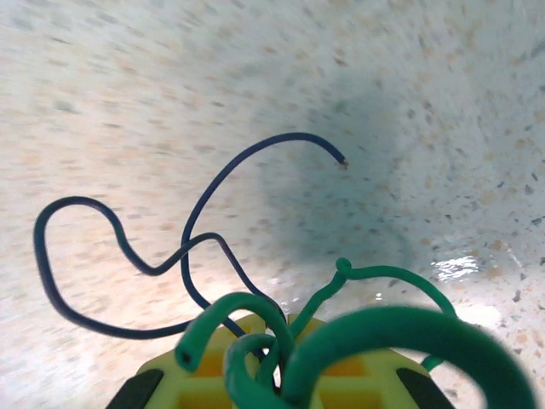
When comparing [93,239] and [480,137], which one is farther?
[93,239]

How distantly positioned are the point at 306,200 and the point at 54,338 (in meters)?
0.129

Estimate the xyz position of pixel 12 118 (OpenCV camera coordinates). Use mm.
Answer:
(-100, -35, 127)

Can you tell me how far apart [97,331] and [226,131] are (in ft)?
0.329

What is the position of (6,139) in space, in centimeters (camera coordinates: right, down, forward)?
(-10.5, -2.7, 12.9)

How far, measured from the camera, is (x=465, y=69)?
3.62 inches

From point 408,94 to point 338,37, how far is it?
1.03 inches

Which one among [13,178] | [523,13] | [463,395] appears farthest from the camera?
[13,178]

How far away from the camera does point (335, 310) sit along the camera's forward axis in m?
0.115

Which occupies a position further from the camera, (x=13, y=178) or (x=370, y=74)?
(x=13, y=178)

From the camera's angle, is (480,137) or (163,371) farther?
(480,137)

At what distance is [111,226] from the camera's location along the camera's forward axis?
0.127 meters

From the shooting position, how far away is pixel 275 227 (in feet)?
0.372

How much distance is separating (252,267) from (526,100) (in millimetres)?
96

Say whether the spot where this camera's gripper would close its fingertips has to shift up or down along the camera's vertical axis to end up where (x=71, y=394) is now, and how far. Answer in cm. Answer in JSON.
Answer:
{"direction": "down", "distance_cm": 5.1}

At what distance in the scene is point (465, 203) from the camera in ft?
0.325

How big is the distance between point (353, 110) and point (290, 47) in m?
0.027

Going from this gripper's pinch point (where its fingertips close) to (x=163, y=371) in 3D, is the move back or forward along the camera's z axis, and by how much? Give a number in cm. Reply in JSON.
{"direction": "back", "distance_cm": 3.0}

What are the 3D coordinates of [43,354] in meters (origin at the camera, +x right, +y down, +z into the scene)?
(-0.104, 0.067, 0.149)

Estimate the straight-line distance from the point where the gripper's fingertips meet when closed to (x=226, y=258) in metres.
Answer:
0.036

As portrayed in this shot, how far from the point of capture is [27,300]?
145 millimetres

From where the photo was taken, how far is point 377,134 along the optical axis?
0.100 metres

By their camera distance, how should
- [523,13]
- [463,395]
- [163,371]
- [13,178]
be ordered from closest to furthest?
[163,371], [523,13], [463,395], [13,178]

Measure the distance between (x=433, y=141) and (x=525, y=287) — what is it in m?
0.053

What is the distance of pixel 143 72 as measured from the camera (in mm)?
112

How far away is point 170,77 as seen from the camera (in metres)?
0.110

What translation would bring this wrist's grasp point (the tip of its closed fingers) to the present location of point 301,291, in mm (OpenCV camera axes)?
(8, -5, 23)
